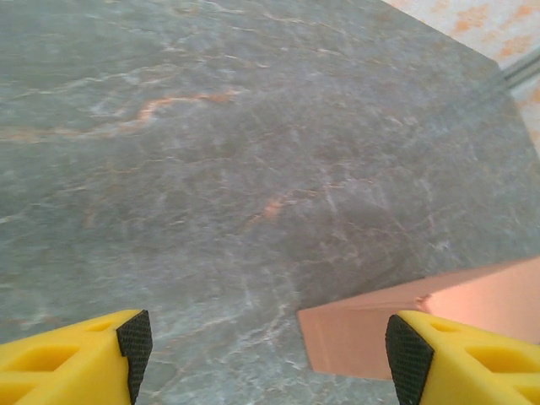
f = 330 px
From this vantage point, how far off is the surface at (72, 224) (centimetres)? 18.4 cm.
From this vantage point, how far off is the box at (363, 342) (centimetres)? 18.5 cm.
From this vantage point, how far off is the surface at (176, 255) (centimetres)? 20.7 cm.
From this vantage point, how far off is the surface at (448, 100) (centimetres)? 47.5 cm.
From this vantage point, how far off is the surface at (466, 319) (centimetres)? 16.1 cm.
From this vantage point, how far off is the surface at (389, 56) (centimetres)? 43.5 cm.
